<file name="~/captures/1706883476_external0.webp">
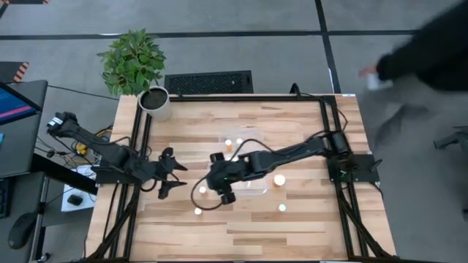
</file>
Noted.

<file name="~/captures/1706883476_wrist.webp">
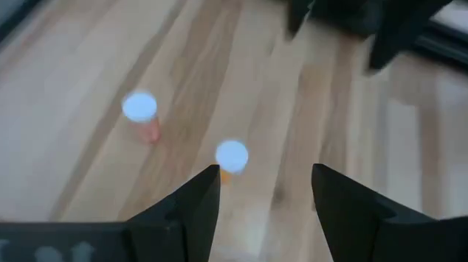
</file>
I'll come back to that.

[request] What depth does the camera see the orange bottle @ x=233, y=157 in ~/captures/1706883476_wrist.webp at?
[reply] approximately 7.5 inches
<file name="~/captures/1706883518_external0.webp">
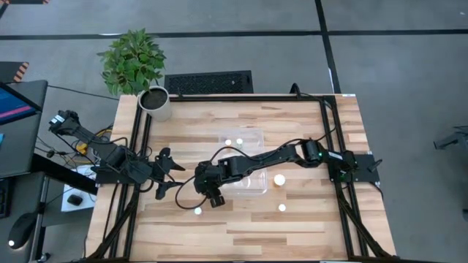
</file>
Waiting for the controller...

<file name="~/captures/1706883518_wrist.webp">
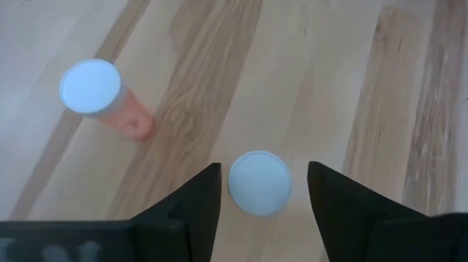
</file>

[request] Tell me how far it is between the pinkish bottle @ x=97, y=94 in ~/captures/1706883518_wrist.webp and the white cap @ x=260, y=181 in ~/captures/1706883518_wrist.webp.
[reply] approximately 3.1 inches
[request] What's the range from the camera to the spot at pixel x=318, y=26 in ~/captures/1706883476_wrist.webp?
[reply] approximately 14.1 inches
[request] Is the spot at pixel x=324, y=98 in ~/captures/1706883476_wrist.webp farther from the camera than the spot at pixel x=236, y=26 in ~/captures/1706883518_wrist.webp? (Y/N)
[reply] Y
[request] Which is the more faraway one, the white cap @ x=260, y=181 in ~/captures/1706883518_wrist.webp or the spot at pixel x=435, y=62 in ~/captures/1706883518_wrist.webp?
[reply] the spot at pixel x=435, y=62 in ~/captures/1706883518_wrist.webp
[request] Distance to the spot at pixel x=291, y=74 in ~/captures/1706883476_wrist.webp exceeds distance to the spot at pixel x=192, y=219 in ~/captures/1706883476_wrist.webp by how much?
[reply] approximately 9.5 inches
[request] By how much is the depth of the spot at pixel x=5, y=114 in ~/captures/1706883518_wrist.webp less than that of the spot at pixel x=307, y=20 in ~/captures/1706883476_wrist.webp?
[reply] 7.8 inches
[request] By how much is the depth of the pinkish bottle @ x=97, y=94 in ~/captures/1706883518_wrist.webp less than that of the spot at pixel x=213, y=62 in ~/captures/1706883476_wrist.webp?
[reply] 7.6 inches
